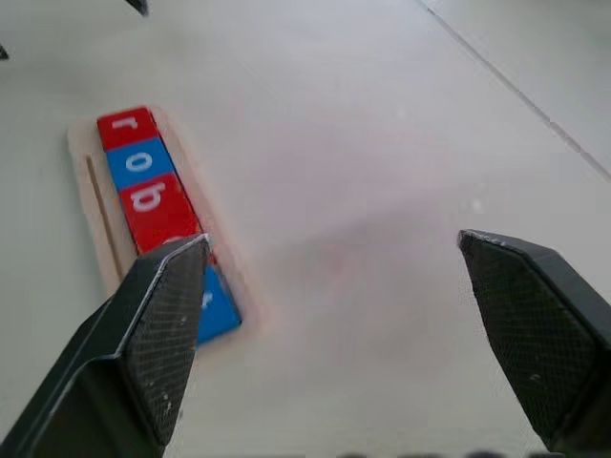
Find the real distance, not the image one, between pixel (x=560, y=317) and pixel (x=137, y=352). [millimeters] 70 mm.
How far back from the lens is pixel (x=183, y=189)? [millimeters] 216 mm.
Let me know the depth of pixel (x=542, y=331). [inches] 2.7 in.
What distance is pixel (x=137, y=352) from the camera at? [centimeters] 6.0 cm.
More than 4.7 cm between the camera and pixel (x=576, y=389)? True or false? True.
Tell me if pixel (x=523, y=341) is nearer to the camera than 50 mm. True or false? False.
